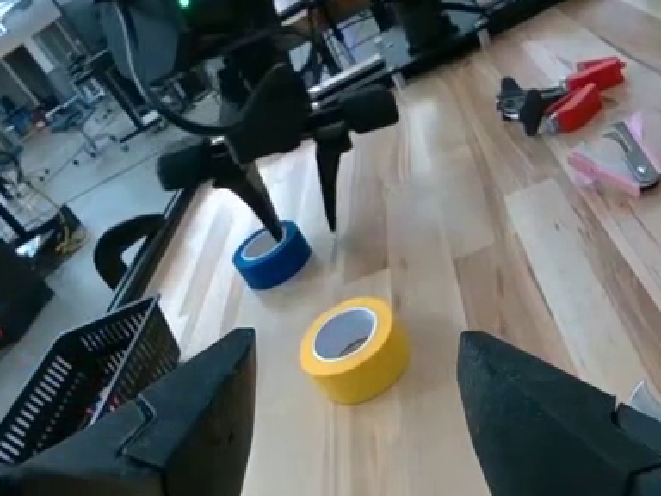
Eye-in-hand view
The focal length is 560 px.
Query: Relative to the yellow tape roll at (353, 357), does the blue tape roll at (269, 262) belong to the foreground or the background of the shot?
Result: the background
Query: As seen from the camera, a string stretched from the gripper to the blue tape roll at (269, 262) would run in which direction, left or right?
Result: left
